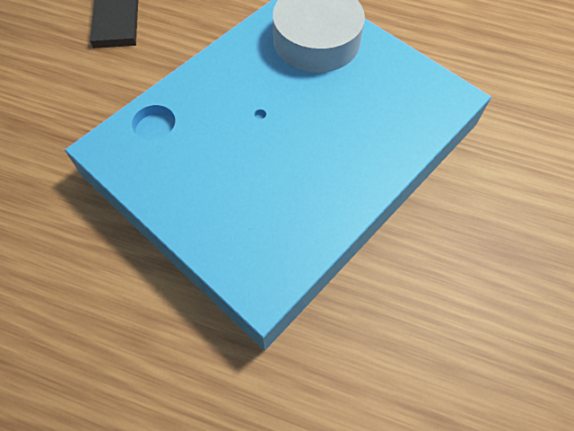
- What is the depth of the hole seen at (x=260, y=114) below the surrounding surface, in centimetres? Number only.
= 0.4
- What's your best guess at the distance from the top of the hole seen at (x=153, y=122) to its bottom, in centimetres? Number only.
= 0.7
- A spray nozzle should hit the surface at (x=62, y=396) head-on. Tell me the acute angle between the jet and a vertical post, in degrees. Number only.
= 0
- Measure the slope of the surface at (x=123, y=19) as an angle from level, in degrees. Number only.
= 0
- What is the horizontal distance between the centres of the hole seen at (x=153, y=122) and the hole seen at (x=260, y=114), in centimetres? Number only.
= 5.4
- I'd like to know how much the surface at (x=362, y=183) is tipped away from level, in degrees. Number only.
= 0
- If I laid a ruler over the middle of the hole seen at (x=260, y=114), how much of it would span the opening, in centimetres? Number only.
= 0.6
